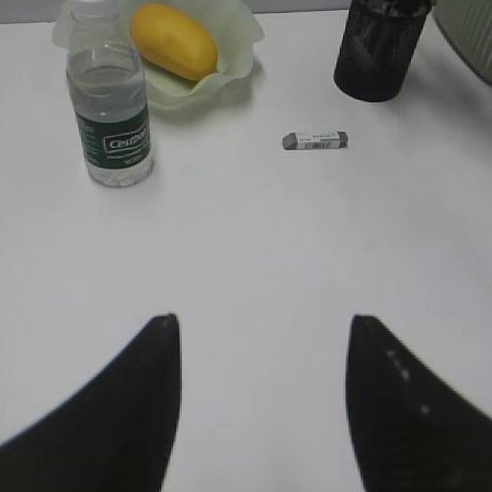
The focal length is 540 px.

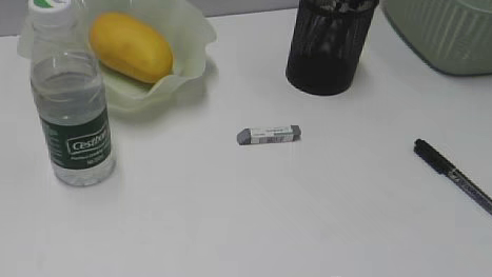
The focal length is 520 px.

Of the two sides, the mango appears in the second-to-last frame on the left.
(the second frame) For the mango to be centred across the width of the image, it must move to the right.
